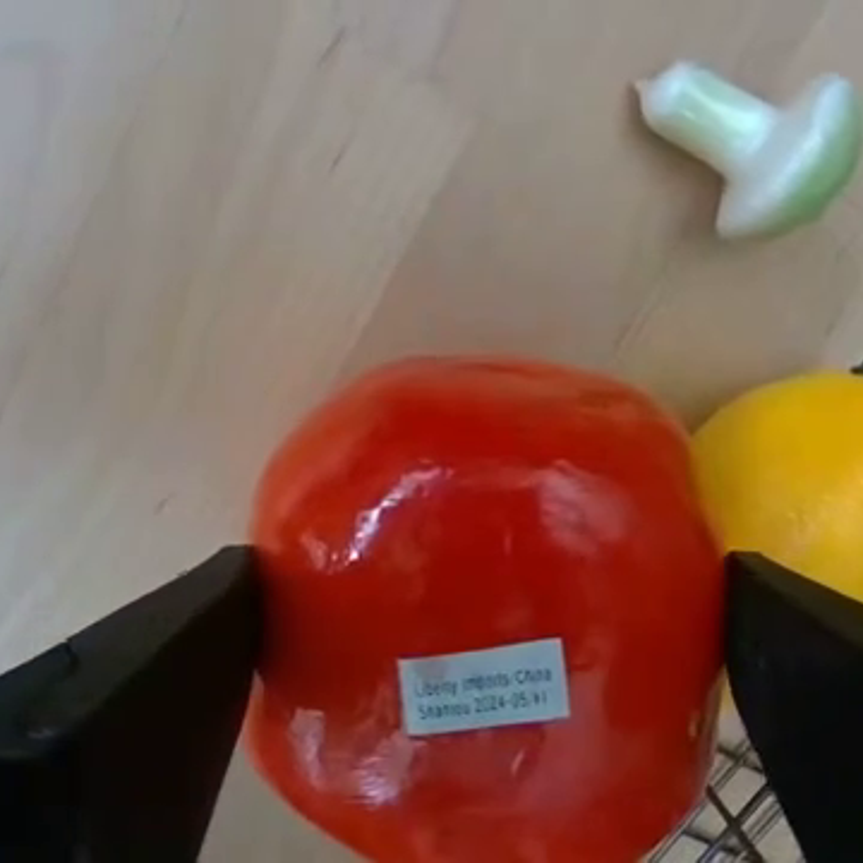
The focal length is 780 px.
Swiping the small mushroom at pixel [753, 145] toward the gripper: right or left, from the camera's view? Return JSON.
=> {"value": "left"}
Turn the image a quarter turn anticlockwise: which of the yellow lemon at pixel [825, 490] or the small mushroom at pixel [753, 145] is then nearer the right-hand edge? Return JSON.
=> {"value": "the yellow lemon"}
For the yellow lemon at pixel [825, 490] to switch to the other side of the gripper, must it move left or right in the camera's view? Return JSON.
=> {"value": "left"}
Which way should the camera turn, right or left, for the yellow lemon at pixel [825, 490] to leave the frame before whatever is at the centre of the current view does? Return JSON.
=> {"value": "left"}
